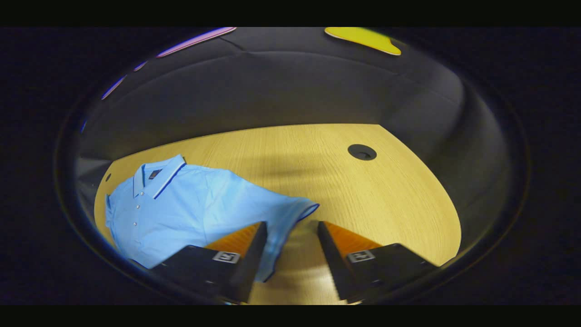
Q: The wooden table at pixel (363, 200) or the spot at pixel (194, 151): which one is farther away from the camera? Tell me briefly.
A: I'd go with the spot at pixel (194, 151).
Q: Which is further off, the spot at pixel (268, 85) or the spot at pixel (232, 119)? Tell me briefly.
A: The spot at pixel (232, 119).
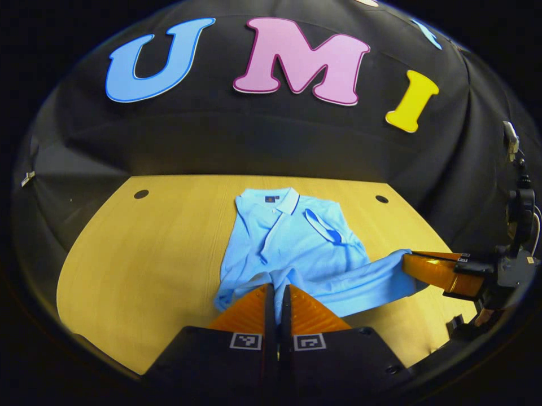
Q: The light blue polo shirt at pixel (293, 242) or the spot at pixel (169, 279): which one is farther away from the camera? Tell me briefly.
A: I'd go with the light blue polo shirt at pixel (293, 242).
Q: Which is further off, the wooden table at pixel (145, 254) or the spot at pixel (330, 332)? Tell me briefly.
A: The wooden table at pixel (145, 254).
